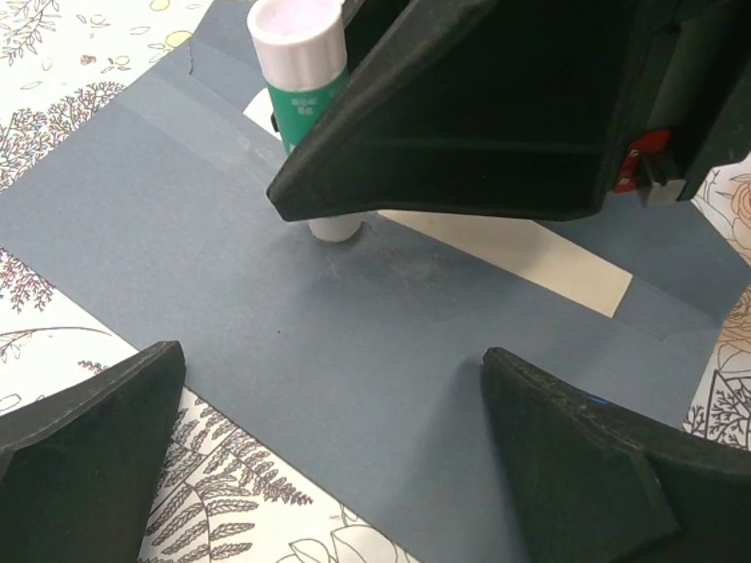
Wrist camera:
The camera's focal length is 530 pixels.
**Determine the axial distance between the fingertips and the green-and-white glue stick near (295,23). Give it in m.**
0.03 meters

